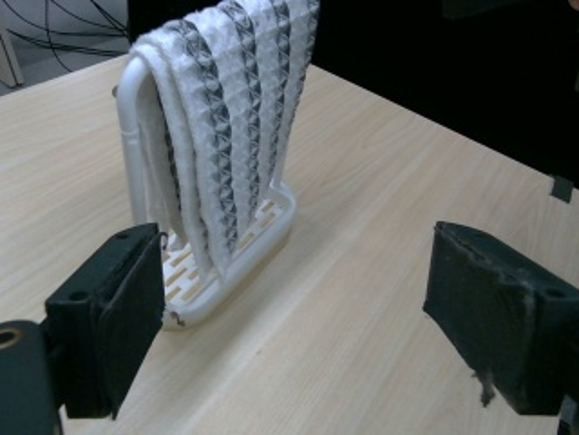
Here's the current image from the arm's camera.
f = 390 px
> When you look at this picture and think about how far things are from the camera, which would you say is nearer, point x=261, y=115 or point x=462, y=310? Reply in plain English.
The nearer one is point x=462, y=310.
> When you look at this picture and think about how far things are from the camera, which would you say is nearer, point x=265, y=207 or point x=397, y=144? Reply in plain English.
The nearer one is point x=265, y=207.
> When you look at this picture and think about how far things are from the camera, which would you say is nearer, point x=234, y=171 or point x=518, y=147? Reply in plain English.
The nearer one is point x=234, y=171.
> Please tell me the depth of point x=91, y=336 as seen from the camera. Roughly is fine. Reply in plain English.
Around 6 cm.
